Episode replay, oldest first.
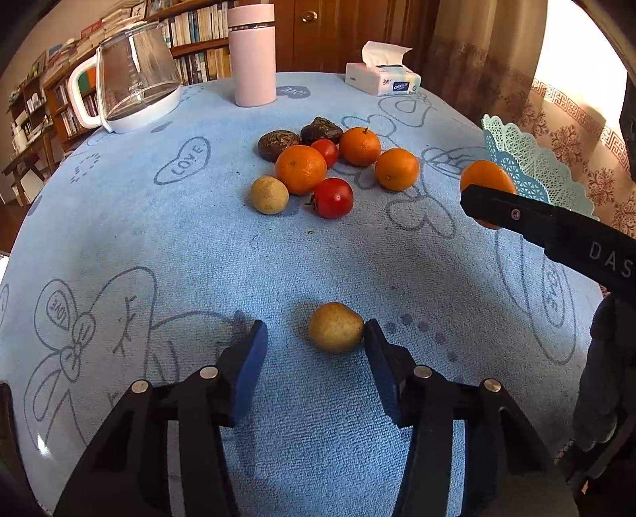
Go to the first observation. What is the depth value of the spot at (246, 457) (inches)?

3.3 inches.

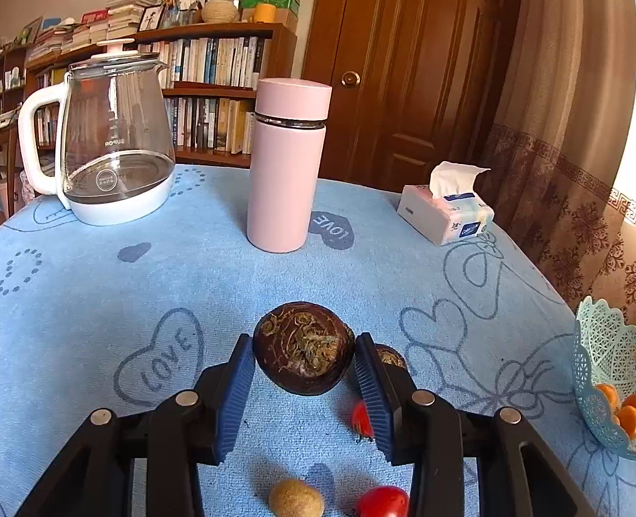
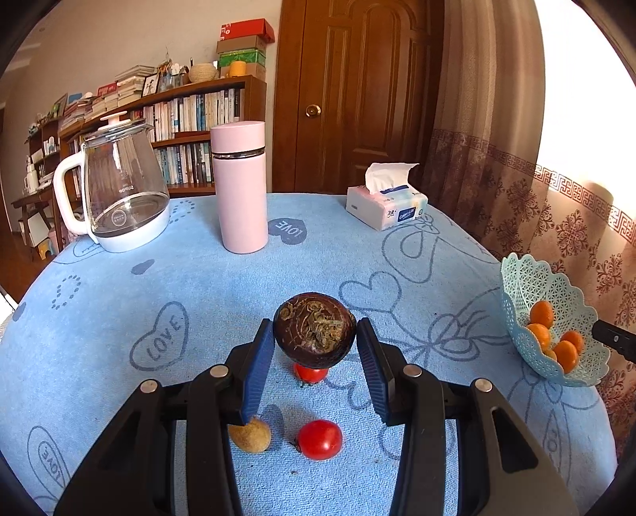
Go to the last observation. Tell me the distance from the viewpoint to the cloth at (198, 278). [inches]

10.0 inches.

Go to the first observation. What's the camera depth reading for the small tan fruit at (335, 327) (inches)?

4.3 inches.

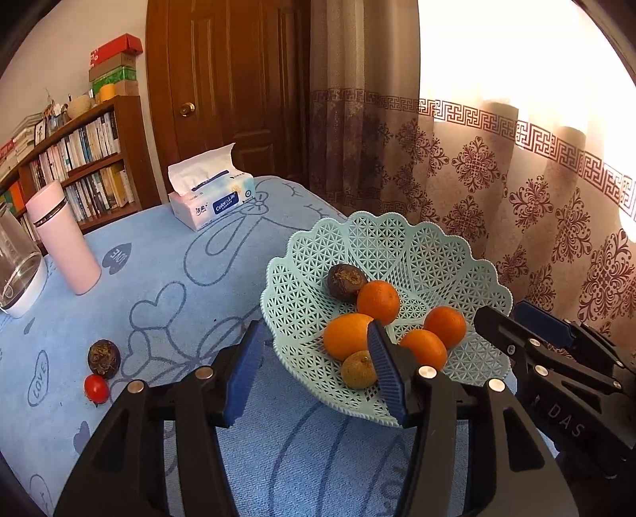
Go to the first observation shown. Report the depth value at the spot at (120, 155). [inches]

8.5 inches.

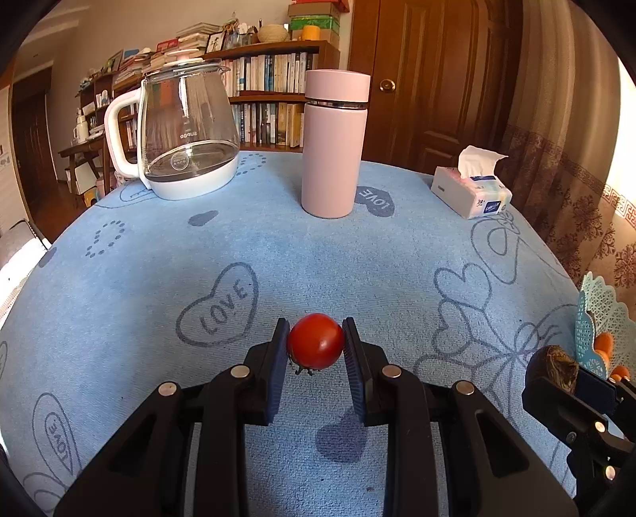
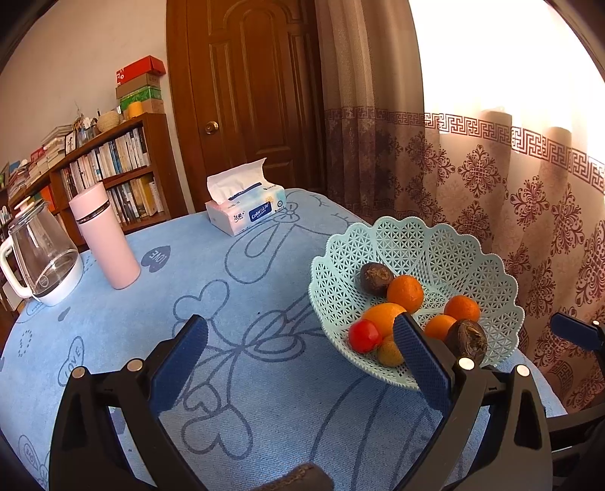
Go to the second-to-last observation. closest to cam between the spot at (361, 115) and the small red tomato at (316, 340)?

The small red tomato at (316, 340).

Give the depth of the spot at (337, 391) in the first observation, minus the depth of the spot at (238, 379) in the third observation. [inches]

1.3 inches.

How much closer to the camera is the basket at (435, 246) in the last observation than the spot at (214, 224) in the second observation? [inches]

2.1 inches.

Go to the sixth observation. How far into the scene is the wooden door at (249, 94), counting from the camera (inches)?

38.8 inches.

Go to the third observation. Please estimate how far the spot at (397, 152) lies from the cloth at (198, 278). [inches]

46.7 inches.

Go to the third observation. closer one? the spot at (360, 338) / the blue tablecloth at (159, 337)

The spot at (360, 338).

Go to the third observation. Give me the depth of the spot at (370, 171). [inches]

14.1 inches.

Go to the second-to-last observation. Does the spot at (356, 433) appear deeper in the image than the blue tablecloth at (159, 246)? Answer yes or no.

No.

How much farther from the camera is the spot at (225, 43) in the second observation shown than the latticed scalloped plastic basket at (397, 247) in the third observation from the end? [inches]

23.8 inches.

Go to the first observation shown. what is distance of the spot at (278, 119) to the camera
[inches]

10.3 inches.

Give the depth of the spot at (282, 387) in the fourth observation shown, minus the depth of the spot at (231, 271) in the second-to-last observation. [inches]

-1.1 inches.

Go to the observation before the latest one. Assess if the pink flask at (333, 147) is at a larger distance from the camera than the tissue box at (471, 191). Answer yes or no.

No.

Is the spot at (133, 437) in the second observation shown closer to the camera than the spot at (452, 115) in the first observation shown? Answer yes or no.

Yes.

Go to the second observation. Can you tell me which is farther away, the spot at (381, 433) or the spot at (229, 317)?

The spot at (229, 317).

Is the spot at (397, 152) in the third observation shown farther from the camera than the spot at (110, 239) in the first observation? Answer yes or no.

Yes.

